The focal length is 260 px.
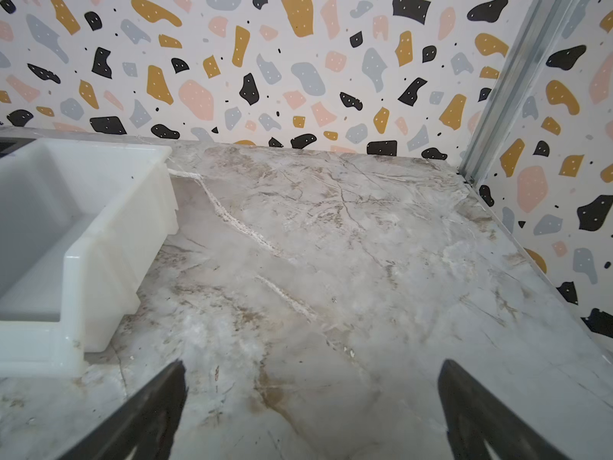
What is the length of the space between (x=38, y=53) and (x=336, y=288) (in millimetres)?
566

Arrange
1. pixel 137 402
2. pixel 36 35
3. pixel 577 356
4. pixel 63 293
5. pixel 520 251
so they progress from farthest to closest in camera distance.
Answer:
pixel 36 35 → pixel 520 251 → pixel 577 356 → pixel 63 293 → pixel 137 402

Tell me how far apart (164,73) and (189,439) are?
46.9cm

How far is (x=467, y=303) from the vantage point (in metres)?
0.238

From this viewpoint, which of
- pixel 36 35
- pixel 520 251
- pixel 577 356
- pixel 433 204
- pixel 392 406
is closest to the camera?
pixel 392 406

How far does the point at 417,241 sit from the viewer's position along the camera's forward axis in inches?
11.77

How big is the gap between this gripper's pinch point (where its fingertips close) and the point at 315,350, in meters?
0.110

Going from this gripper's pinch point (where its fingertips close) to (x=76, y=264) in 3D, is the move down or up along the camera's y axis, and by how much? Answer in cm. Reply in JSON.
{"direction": "up", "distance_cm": 3.1}

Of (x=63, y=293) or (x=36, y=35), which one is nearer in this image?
(x=63, y=293)

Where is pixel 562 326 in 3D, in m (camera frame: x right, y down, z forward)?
(0.231, 0.081, 0.227)

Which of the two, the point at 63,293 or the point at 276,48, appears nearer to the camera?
the point at 63,293

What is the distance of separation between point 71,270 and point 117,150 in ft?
0.463

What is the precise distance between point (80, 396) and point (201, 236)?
0.149 m

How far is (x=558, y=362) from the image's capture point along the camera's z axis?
0.664 ft

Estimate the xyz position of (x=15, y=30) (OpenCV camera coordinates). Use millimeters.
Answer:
(-432, -278, 391)

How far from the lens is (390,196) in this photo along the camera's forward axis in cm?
36.6

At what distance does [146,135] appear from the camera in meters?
0.481

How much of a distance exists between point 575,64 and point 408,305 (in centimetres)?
37.5

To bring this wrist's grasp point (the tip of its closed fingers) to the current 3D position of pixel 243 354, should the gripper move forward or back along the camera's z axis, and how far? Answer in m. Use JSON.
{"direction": "forward", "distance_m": 0.098}

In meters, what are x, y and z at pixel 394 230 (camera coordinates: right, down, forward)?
(0.107, 0.001, 0.310)

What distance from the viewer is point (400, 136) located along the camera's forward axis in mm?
465

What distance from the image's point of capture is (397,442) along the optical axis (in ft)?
0.522

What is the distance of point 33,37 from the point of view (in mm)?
395

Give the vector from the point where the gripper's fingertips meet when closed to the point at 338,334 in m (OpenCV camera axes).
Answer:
(0.025, 0.030, 0.114)

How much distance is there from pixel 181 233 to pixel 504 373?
31.5 centimetres

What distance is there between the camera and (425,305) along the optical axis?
23.4cm
